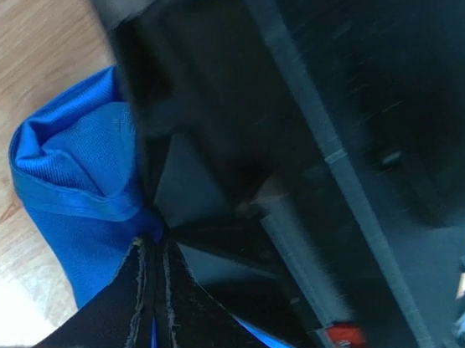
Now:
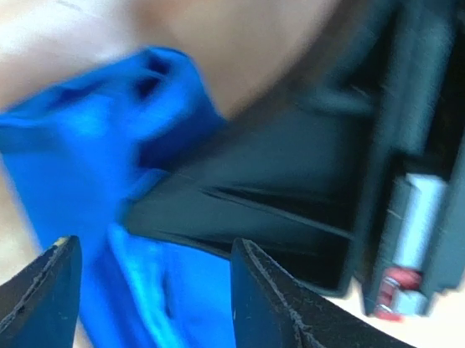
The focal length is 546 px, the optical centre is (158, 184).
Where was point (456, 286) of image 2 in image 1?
moved
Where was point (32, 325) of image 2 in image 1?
on the gripper
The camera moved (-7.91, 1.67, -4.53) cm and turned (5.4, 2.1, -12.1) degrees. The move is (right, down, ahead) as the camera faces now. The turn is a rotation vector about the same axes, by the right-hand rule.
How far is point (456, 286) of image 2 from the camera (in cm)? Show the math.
Match in image 1: it moved, so can't triangulate
Depth by eye ≈ 14.9 cm
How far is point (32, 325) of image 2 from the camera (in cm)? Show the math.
Match in image 1: it moves with the camera, so can't triangulate
Depth by eye ≈ 9.0 cm
